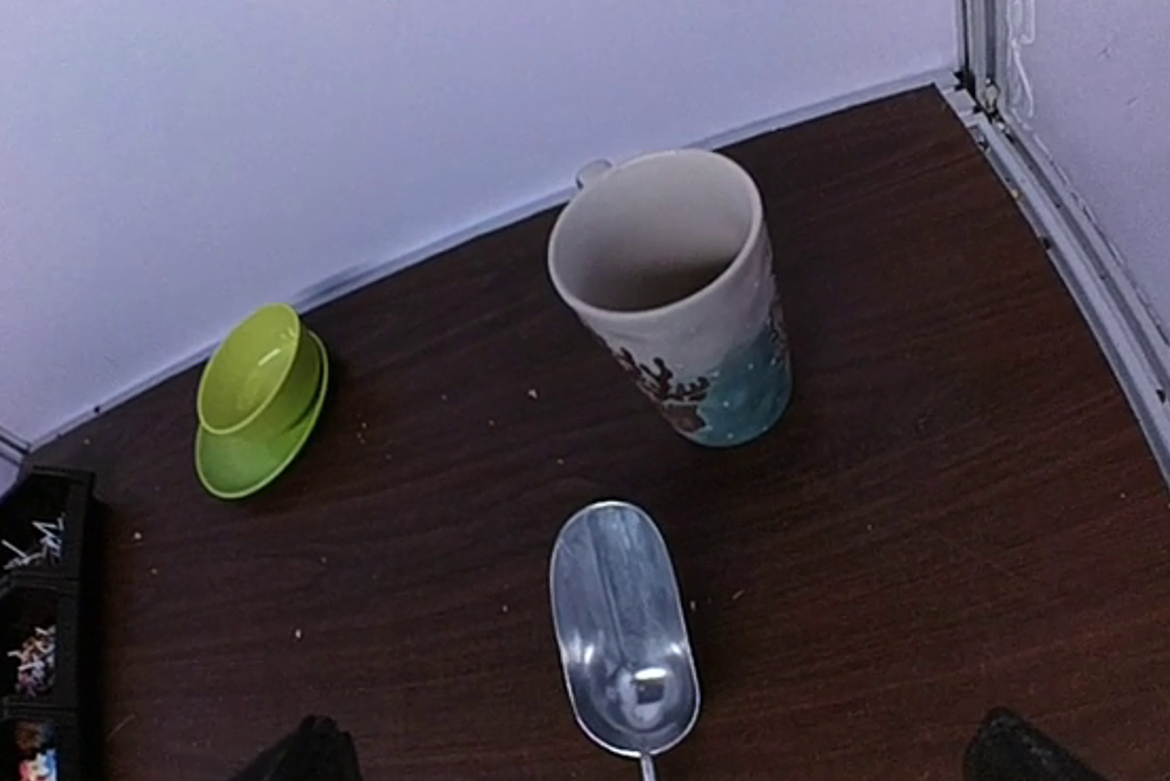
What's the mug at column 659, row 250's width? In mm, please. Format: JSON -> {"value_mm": 82}
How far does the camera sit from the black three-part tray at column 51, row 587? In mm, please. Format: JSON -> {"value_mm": 454}
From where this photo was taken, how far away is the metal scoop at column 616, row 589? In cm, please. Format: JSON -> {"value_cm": 31.4}
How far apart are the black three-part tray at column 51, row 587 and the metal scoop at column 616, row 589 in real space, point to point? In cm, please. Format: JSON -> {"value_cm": 52.8}
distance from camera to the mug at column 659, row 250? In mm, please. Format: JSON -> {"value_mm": 333}
